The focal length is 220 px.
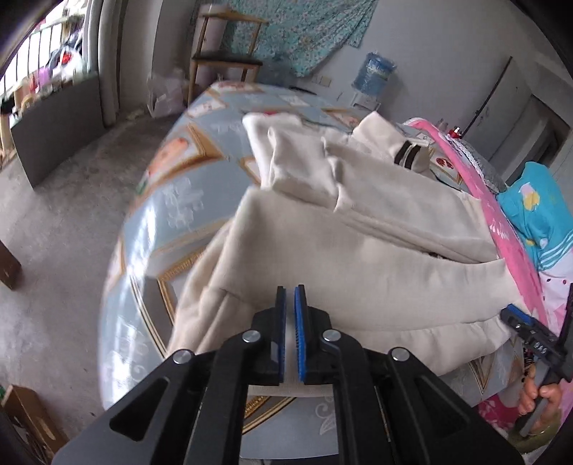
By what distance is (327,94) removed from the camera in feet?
5.21

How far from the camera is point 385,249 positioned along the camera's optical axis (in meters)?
0.17

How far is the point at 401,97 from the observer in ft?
4.97

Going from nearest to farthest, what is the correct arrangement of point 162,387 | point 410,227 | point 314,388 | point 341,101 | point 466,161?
point 162,387 < point 314,388 < point 410,227 < point 466,161 < point 341,101

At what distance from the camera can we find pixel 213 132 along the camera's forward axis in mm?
242

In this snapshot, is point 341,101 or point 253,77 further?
point 341,101

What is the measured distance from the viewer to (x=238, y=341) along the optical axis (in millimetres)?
76

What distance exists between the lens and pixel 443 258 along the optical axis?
212 millimetres

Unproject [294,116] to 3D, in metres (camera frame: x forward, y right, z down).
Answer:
(0.289, 0.012, -0.184)

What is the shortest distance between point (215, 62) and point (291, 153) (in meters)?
1.13

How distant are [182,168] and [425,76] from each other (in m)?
2.28

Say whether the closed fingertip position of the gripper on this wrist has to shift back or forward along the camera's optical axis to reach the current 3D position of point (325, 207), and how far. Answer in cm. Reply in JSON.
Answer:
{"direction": "forward", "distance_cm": 5.8}

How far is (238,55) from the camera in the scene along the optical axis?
3.156 feet

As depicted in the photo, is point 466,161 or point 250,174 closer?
point 250,174

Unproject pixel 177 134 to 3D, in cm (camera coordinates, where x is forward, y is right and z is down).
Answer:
(24.5, -14.8, -14.2)

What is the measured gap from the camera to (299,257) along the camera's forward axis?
0.15 m

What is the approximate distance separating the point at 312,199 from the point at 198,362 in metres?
0.15

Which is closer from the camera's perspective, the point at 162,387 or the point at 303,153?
the point at 162,387

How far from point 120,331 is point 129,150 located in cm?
109.2

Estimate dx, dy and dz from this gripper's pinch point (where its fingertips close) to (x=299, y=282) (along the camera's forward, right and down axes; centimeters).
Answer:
(0.7, 0.9, -0.8)

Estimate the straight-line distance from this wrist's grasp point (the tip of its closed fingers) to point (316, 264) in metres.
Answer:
0.03

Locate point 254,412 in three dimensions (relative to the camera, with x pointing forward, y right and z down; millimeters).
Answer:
(96, -19, 100)

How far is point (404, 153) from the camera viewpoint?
317mm

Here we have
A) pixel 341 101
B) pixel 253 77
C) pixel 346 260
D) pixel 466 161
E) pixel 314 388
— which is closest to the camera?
pixel 314 388

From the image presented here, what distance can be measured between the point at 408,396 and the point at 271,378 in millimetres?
47

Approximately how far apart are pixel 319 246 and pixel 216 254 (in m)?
0.07

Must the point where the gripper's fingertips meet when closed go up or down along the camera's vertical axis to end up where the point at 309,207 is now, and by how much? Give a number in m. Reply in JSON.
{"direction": "up", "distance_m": 0.060}
